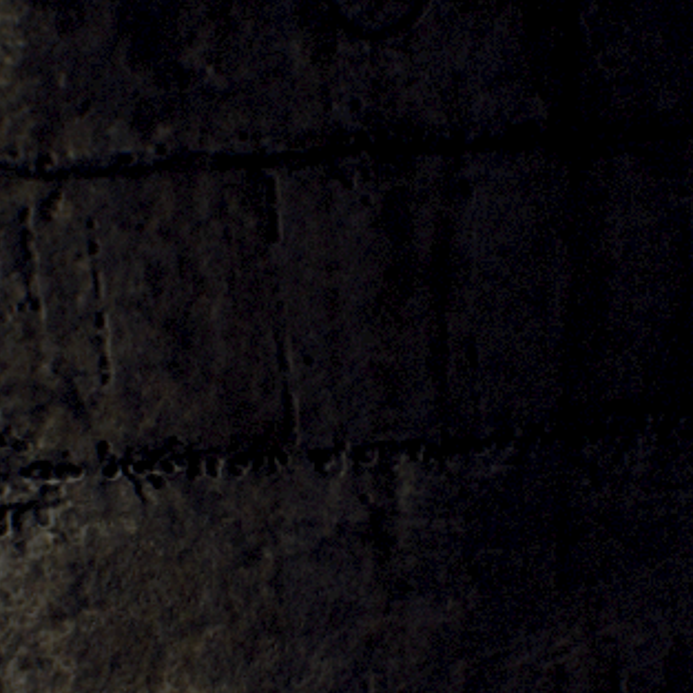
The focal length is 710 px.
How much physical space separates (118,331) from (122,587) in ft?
0.97

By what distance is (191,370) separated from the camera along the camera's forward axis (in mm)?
815

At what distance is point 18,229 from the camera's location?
816 mm

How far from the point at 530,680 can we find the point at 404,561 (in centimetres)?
21

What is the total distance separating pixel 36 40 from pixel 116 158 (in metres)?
0.14

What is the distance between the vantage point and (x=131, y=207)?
0.82 metres

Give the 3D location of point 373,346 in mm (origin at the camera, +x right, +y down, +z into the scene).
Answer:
(30, 5, 826)

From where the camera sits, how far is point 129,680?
77cm

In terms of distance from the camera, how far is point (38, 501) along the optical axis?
79cm

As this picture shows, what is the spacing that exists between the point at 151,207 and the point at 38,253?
137 millimetres

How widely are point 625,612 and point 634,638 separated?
3cm

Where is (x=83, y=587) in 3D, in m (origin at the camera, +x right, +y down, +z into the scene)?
(-0.31, 0.28, 0.78)

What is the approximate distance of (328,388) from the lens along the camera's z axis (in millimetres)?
820

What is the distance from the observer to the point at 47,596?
2.55 ft

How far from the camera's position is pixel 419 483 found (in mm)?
812

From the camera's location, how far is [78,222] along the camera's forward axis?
2.69 feet

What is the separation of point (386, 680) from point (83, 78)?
29.6 inches

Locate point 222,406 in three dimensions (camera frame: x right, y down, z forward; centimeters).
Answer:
(-14, 7, 81)
